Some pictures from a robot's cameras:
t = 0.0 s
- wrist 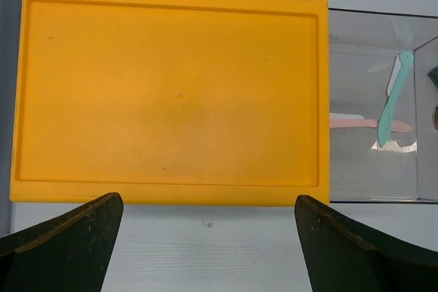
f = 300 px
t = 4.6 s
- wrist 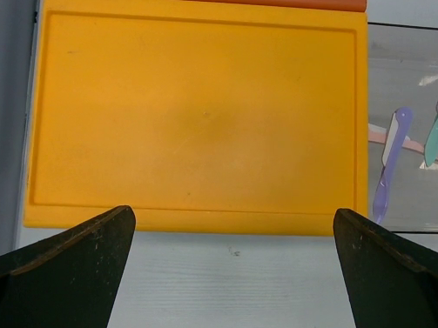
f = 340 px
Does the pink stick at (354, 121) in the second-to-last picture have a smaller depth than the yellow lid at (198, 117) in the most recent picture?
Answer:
No.
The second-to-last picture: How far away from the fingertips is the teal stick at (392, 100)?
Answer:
44.6 centimetres.
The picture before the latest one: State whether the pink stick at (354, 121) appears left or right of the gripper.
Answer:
Right.
